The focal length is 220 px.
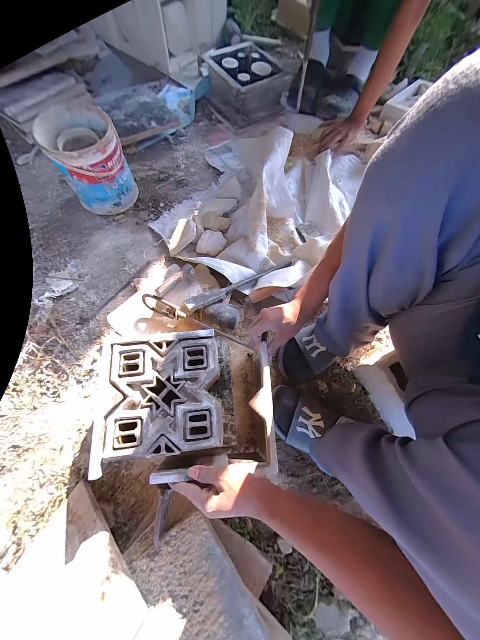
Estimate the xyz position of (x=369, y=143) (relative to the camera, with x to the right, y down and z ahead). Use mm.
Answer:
(481, -656, 800)

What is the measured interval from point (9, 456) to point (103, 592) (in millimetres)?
331

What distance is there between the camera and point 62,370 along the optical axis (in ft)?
1.679

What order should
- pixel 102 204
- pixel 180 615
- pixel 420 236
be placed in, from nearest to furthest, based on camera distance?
pixel 420 236, pixel 180 615, pixel 102 204

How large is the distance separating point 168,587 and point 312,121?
1.360 meters

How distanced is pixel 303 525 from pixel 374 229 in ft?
1.176

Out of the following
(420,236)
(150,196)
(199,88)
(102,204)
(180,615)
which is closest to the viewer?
(420,236)

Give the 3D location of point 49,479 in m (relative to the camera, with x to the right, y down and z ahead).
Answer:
(-0.393, 0.329, 0.445)

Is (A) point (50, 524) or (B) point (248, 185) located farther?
(B) point (248, 185)

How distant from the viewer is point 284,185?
66.5 centimetres

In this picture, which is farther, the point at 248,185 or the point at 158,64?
the point at 158,64

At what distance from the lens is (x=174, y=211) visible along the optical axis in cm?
67.6

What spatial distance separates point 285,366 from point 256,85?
929 millimetres

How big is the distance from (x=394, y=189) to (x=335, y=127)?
891 millimetres

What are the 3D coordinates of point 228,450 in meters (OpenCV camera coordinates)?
(-0.026, 0.289, 0.478)

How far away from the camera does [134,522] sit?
427 millimetres

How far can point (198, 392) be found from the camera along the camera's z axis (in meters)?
0.395

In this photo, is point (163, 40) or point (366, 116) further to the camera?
point (366, 116)

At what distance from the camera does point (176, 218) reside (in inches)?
26.42

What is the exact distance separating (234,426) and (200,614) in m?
0.273

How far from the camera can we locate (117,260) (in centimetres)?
62.1

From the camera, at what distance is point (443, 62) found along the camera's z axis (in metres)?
1.037

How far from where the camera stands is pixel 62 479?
444 mm
